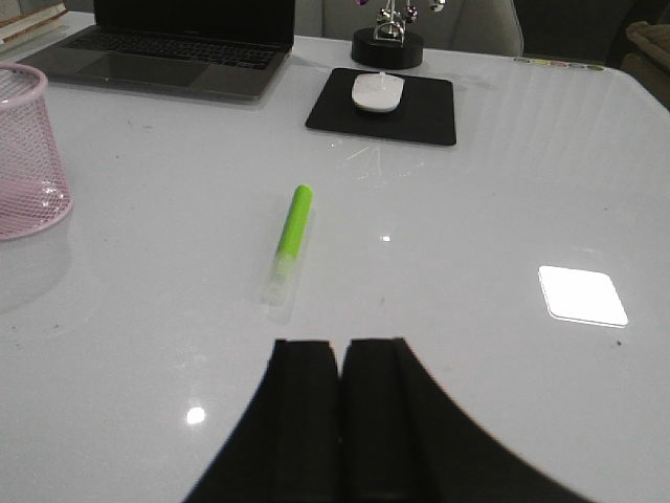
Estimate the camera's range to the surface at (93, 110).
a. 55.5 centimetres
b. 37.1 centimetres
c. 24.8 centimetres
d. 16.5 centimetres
a. 55.5 centimetres
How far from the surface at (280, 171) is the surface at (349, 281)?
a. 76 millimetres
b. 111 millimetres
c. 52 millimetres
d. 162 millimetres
d. 162 millimetres
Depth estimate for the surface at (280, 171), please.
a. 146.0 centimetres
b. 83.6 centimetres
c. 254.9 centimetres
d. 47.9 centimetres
d. 47.9 centimetres
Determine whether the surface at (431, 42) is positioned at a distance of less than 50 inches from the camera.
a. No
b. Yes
b. Yes
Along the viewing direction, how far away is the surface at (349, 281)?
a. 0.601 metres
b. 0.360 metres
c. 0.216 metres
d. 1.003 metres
b. 0.360 metres
